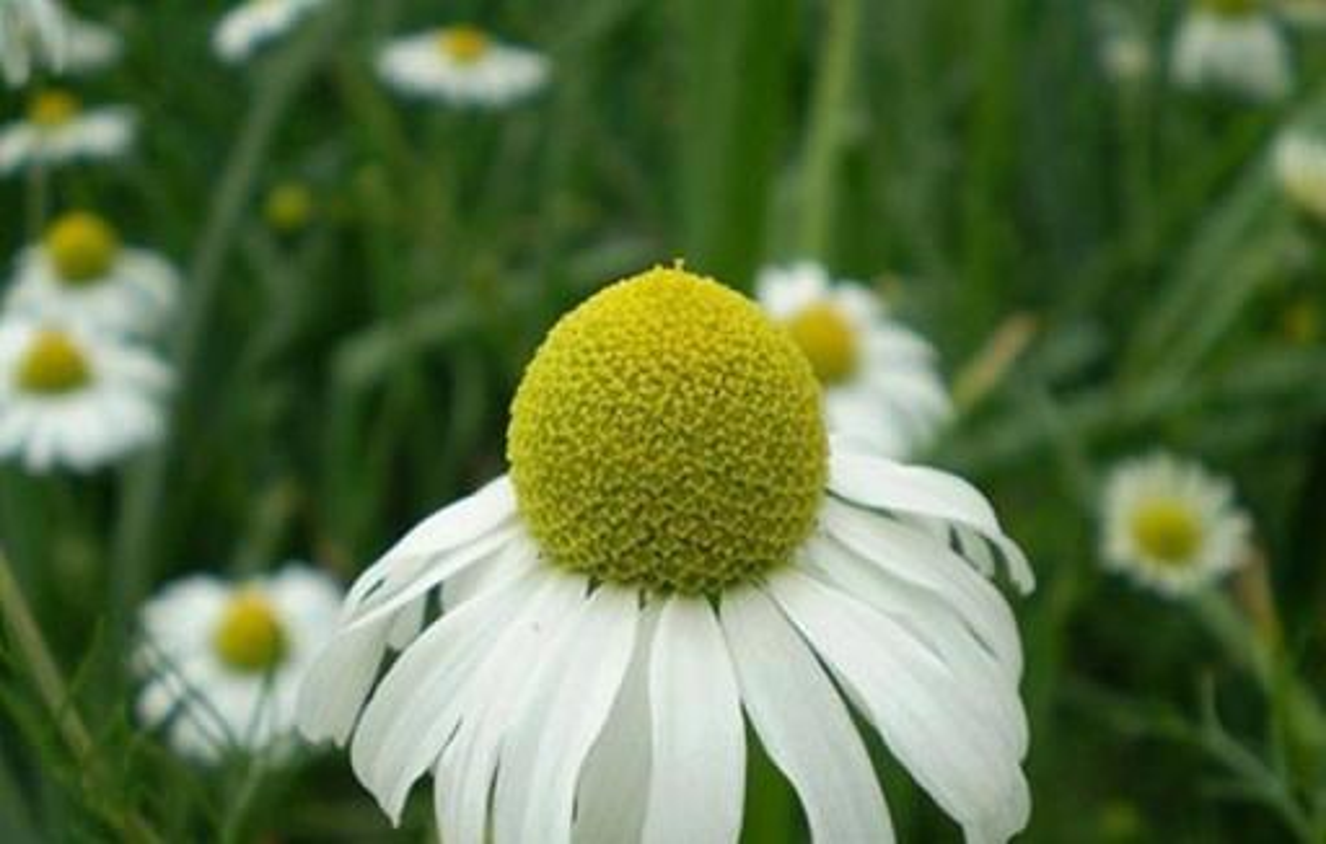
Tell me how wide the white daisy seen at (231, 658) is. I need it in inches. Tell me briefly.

Somewhere near 0.9 inches.

